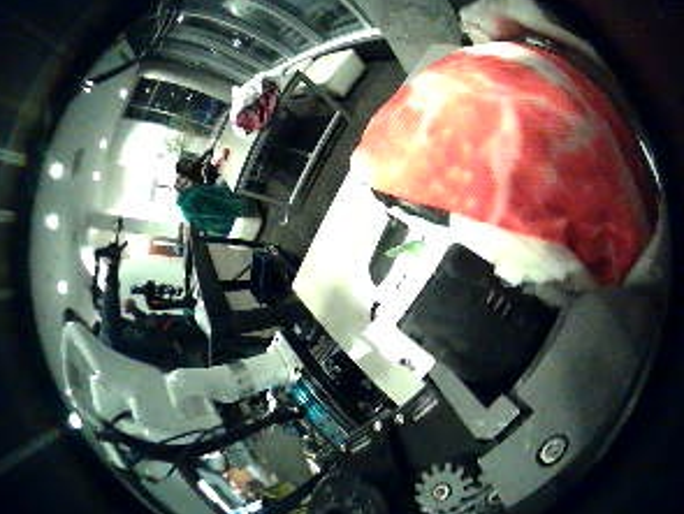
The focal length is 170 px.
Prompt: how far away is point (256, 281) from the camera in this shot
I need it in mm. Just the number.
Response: 1381

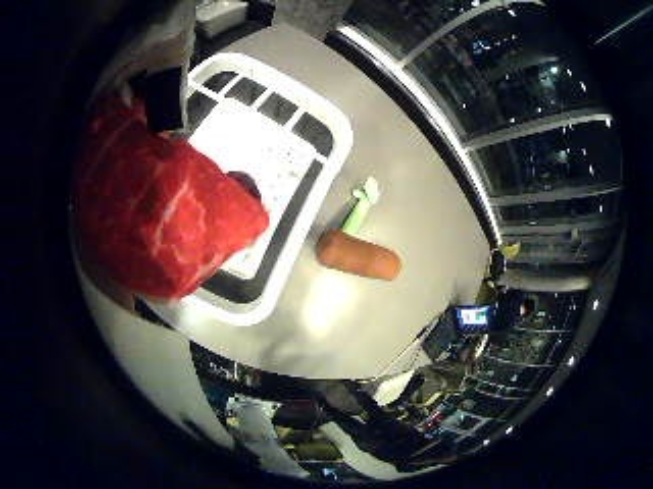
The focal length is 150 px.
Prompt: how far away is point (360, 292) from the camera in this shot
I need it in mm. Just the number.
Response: 375

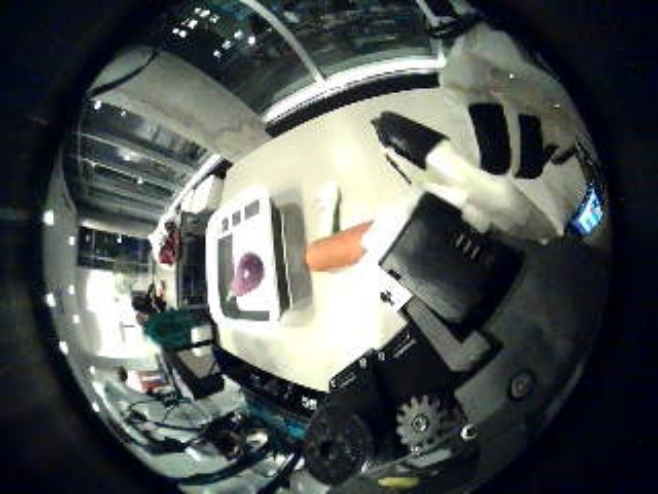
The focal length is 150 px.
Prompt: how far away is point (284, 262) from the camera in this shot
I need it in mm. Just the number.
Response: 414

